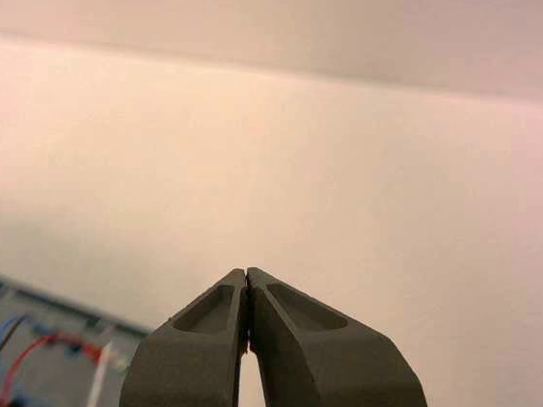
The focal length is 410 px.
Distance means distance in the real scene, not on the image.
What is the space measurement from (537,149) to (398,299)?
0.265 m

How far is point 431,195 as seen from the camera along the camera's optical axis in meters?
0.491

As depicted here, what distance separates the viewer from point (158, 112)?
1.817 feet

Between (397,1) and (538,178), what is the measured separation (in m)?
0.258

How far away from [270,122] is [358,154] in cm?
11.9

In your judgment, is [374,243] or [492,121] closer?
[374,243]

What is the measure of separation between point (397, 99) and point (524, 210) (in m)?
0.201

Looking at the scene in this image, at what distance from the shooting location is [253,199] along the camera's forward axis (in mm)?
484

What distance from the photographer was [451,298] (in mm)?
428

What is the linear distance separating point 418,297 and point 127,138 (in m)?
0.396

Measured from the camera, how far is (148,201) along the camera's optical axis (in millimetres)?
481

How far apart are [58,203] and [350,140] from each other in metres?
0.372

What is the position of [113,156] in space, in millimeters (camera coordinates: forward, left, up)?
(515, 206, 61)

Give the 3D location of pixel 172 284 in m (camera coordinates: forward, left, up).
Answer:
(0.428, 0.107, -0.087)

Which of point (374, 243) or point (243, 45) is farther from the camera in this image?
point (243, 45)

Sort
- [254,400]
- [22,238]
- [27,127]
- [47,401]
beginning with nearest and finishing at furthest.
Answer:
[47,401] → [254,400] → [22,238] → [27,127]

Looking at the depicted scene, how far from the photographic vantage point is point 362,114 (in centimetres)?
55.3

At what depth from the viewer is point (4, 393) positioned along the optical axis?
0.291 m

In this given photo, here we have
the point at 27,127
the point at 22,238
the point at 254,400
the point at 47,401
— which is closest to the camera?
the point at 47,401

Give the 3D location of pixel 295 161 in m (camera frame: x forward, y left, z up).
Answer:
(0.514, -0.028, 0.051)

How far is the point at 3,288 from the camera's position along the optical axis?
0.334 meters

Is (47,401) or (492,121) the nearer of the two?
(47,401)

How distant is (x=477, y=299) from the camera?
16.85 inches
